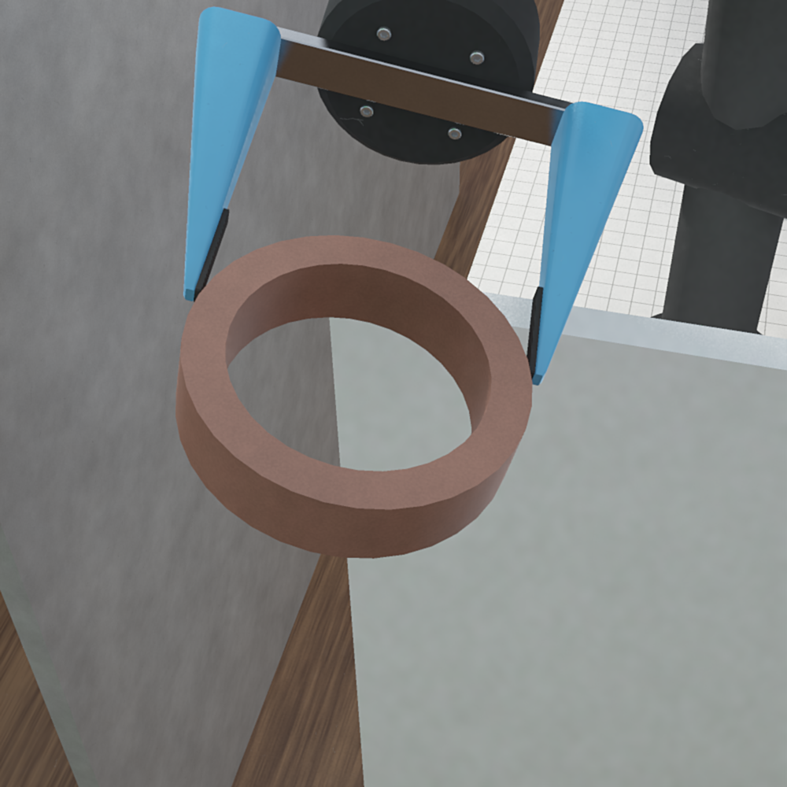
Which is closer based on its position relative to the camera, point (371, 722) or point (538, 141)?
point (538, 141)

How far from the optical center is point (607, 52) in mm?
1118

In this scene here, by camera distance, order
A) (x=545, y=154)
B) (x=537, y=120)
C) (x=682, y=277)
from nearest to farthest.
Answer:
1. (x=537, y=120)
2. (x=682, y=277)
3. (x=545, y=154)

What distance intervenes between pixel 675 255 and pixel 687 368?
192 mm

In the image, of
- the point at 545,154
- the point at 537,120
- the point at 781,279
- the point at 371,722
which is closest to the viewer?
the point at 537,120

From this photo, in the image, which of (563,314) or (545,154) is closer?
(563,314)

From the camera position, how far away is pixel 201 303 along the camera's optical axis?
36.1cm

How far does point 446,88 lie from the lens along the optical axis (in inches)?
18.05

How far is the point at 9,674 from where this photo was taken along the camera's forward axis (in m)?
1.518

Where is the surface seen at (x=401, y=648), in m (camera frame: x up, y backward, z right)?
(-0.154, -0.771, 0.005)

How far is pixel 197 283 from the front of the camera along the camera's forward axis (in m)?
0.378

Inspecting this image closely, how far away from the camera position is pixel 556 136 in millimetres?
463

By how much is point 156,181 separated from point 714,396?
51.0 cm

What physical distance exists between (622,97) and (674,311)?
14.66 inches

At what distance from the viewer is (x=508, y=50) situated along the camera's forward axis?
1.476 feet

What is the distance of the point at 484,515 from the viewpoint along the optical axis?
0.663 metres

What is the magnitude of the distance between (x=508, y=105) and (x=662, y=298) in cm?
45.1

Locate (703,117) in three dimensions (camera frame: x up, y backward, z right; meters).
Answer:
(0.141, -0.652, 0.159)

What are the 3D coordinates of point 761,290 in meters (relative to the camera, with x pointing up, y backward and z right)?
(0.059, -0.730, 0.210)

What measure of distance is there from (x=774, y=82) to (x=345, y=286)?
0.326 metres

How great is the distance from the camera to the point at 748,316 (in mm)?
740

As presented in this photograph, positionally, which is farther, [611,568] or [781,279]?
[781,279]

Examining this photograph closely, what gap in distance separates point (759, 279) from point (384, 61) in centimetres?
34.4
